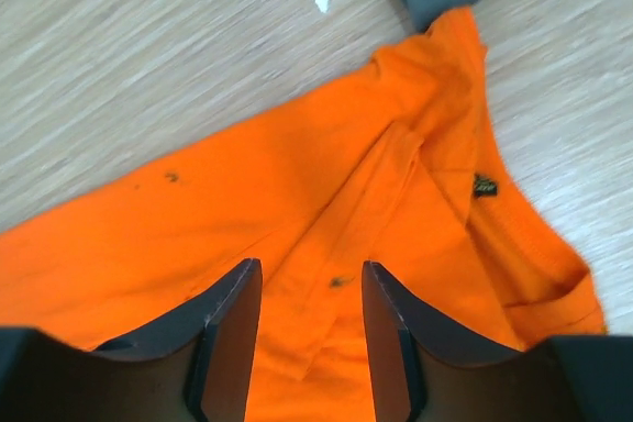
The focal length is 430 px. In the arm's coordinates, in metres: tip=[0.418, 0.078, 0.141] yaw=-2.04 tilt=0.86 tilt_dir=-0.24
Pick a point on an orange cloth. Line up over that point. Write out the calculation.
Orange cloth: pixel (353, 173)
Spot straight below the gripper: (361, 240)
Error right in the image ≈ -0.005 m
Error up in the image ≈ 0.040 m
Image right, in the arm's axes = (cos(yaw), sin(yaw)) = (cos(-2.04), sin(-2.04)) = (-0.452, -0.892)
Image up, in the arm's axes = (-sin(yaw), cos(yaw)) = (0.892, -0.452)
Move = error right * image right + error up * image up = -0.005 * (-0.452, -0.892) + 0.040 * (0.892, -0.452) = (0.038, -0.014) m
Target = tip + move = (0.418, 0.078) + (0.038, -0.014) = (0.456, 0.064) m
Distance to move = sqrt(0.038^2 + (-0.014)^2) = 0.040 m
Lined up already (within 0.02 m)? 0.040 >= 0.02, so no
